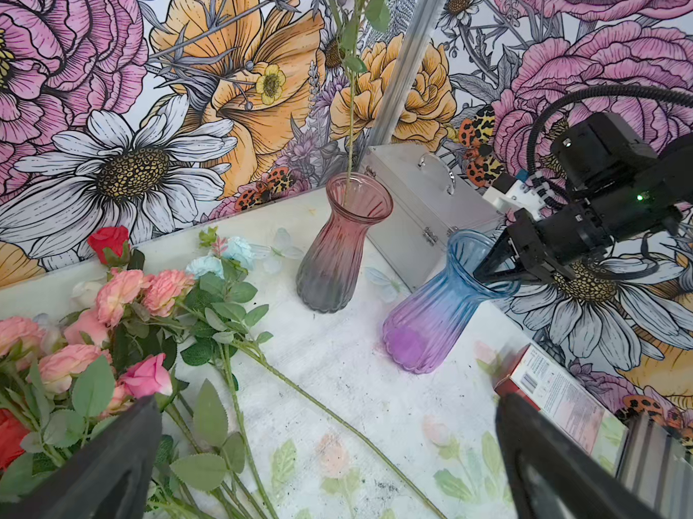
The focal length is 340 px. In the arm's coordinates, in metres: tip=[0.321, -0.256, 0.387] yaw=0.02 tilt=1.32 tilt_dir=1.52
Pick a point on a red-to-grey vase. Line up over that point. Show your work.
Red-to-grey vase: pixel (336, 254)
Going straight down, the gripper lands: below the image
Gap right in the image ~ 0.079 m
Gap up in the image ~ 0.318 m
Image right, in the arm's axes = (cos(yaw), sin(yaw)) = (cos(0.02), sin(0.02)) = (1.000, 0.020)
Image up, in the arm's axes = (-sin(yaw), cos(yaw)) = (-0.020, 1.000)
Move = gap right * image right + gap up * image up = 0.079 * (1.000, 0.020) + 0.318 * (-0.020, 1.000) = (0.073, 0.320) m
New position = tip + move = (0.321, -0.256) + (0.073, 0.320) = (0.394, 0.064) m
Distance to move = sqrt(0.073**2 + 0.320**2) = 0.328 m
Already lined up (within 0.02 m)? 0.328 >= 0.02, so no
